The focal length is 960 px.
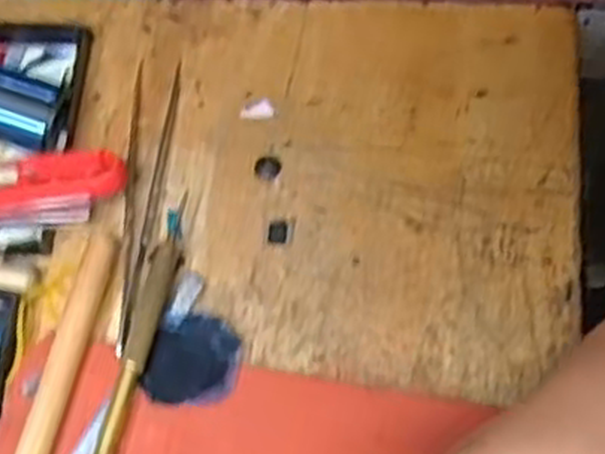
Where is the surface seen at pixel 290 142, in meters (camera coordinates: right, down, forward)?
(-0.005, -0.033, 0.382)

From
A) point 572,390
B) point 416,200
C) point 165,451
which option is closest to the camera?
point 572,390

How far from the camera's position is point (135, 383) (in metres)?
0.328

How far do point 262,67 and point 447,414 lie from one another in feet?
0.531

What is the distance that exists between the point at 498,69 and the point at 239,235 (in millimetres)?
123

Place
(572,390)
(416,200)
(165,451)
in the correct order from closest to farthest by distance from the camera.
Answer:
1. (572,390)
2. (165,451)
3. (416,200)

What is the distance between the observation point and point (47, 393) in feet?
1.081

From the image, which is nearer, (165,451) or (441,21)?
(165,451)

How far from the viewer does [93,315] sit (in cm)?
34.8

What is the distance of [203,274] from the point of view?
0.358 meters

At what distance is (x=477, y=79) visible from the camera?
0.388 metres

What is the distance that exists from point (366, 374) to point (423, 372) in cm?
2.0

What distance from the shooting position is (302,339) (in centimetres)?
34.5

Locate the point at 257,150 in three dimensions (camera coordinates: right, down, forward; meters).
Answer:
(-0.018, -0.031, 0.382)

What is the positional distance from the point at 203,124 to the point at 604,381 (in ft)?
0.657

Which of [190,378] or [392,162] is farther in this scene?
[392,162]

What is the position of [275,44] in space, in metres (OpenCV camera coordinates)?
(-0.012, -0.076, 0.402)

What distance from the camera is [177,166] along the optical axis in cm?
38.0

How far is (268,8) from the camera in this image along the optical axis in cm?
41.1

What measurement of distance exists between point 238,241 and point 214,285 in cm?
2.0

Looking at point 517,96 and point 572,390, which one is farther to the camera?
point 517,96

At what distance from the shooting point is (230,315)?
35.1 cm

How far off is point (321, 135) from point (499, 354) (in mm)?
111
